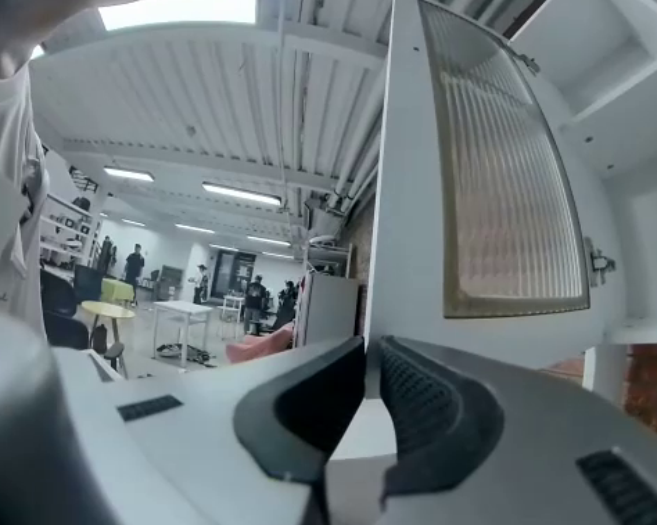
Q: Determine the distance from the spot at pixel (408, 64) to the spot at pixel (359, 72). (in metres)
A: 1.68 meters
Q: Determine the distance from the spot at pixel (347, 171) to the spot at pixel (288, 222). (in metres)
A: 2.01 meters
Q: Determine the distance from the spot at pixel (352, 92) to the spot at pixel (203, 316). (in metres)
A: 3.91 meters
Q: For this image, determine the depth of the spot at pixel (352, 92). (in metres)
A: 1.41 meters
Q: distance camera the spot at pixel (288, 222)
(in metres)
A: 3.77 meters
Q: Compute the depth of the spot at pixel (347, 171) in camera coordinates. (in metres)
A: 1.97 meters
